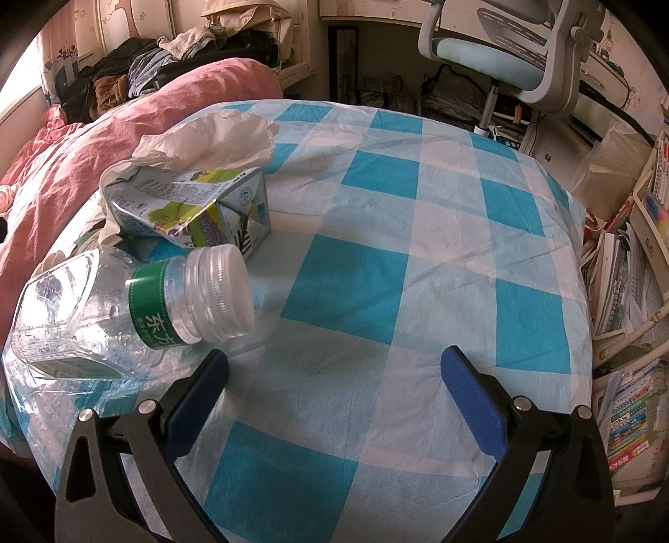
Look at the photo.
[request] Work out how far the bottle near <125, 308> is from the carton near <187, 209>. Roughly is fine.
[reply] 7cm.
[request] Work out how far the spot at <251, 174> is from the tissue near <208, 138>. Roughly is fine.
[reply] 8cm.
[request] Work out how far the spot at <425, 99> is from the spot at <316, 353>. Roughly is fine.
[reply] 129cm.
